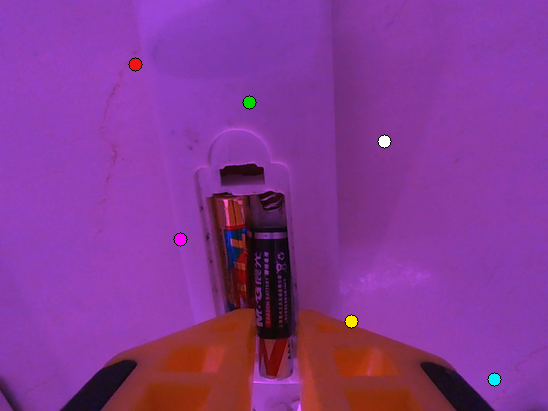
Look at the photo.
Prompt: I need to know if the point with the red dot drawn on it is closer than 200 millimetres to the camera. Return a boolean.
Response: true

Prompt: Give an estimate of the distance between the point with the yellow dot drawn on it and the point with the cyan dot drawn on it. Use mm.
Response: I get 56 millimetres.

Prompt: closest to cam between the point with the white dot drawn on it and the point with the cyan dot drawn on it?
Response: It's the point with the white dot drawn on it.

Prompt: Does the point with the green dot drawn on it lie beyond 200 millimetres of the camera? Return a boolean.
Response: false

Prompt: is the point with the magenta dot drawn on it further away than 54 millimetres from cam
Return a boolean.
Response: true

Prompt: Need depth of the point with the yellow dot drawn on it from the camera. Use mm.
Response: Maybe 121 millimetres.

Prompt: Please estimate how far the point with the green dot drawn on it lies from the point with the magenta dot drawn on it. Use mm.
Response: Looks like 46 millimetres.

